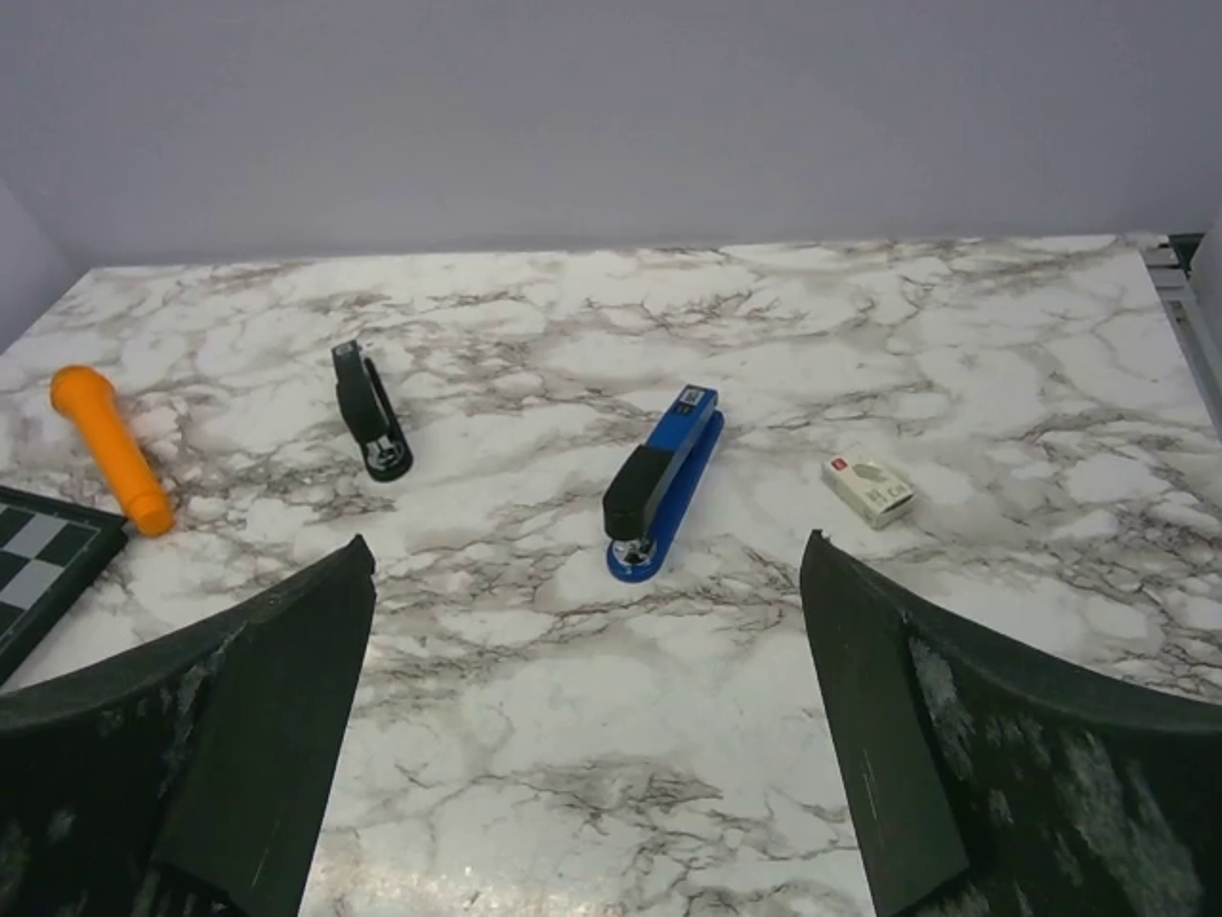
How big is the blue stapler at (646, 497) along its longest side?

about 0.147 metres

Tell me how long the small whitish staple box is, end to end.

about 0.057 metres

Which one is more distant from the lens: the chessboard or the small whitish staple box?

the chessboard

